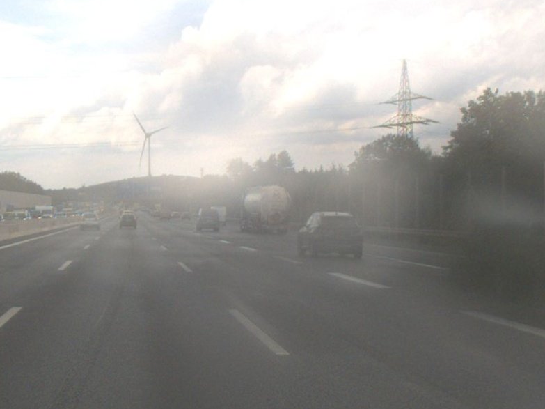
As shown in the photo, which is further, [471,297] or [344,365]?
[471,297]

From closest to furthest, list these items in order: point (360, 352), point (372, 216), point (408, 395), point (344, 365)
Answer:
point (408, 395) < point (344, 365) < point (360, 352) < point (372, 216)

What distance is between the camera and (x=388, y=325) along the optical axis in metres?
15.5

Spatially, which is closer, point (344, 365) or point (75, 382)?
point (75, 382)

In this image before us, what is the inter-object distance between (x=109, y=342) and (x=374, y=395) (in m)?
4.26

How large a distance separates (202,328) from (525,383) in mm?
5469

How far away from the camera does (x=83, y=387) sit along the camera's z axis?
9.58 m

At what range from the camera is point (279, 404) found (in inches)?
354

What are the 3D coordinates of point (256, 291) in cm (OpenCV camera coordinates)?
(-32, 161, 2192)

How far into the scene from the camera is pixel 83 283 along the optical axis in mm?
23632

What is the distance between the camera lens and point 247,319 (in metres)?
16.1

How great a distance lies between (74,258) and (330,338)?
22.9 m

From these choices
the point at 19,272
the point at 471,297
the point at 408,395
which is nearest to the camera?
the point at 408,395

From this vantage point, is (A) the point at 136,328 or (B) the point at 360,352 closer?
(B) the point at 360,352

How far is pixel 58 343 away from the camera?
41.9ft

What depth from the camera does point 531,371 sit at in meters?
11.3

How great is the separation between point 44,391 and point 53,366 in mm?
1801

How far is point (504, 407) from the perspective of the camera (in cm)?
918

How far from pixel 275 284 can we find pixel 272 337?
10546mm

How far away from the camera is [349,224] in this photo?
3979 cm

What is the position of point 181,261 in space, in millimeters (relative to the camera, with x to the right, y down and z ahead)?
(-2832, 1689, 34863)

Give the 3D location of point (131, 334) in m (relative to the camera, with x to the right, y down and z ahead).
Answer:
(-1.75, 1.55, 13.90)

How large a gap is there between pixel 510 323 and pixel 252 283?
895 centimetres
